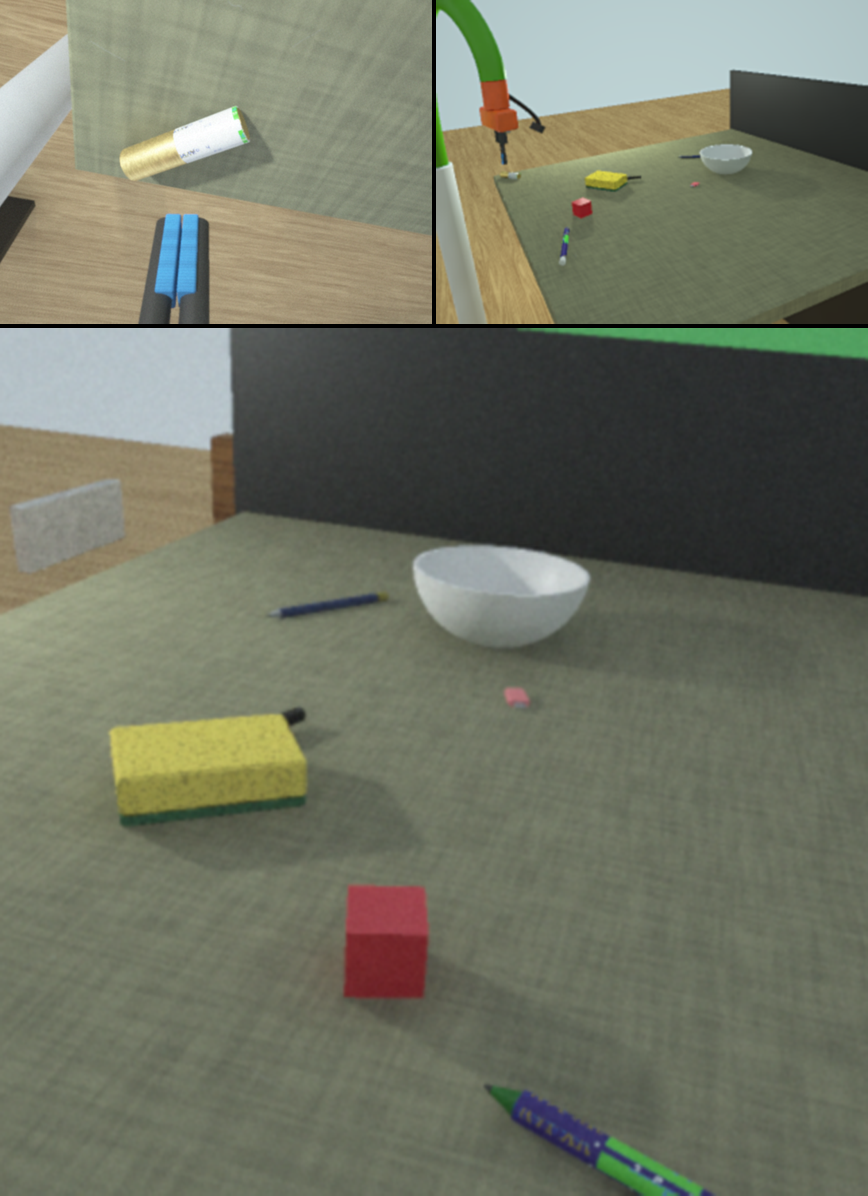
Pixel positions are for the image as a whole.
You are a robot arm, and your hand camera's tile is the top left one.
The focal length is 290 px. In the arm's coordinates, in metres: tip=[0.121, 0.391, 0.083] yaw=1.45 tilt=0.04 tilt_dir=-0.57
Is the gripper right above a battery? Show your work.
Battery: pixel (185, 144)
Where the gripper would land: (190, 151)
Offset right in the picture: about -0.001 m
Offset up in the picture: about 0.018 m
Picture right, in the arm's axes = (cos(yaw), sin(yaw)) = (cos(1.45), sin(1.45)) = (0.121, 0.993)
Picture up, in the arm's axes = (-sin(yaw), cos(yaw)) = (-0.993, 0.121)
Move = offset right * picture right + offset up * picture up = -0.001 * (0.121, 0.993) + 0.018 * (-0.993, 0.121) = (-0.018, 0.001) m
Goal = tip + move = (0.121, 0.391) + (-0.018, 0.001) = (0.103, 0.392) m
Distance to move = sqrt((-0.018)^2 + 0.001^2) = 0.018 m
Lined up (within 0.02 m)? 0.018 < 0.02, so yes
